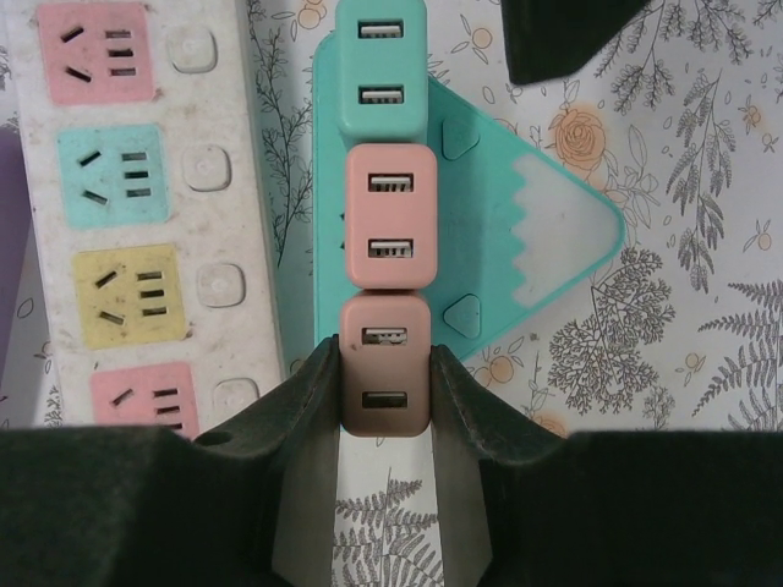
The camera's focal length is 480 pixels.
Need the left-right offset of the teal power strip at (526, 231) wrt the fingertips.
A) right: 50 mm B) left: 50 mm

A) right: 50 mm

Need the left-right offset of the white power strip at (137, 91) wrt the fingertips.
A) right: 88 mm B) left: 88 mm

B) left: 88 mm

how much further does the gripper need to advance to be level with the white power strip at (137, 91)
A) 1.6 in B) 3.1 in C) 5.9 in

B) 3.1 in

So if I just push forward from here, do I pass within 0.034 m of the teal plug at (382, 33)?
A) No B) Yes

A) No

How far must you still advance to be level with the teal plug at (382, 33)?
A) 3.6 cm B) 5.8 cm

B) 5.8 cm

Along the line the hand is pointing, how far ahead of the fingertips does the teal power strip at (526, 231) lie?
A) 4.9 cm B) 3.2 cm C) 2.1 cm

A) 4.9 cm

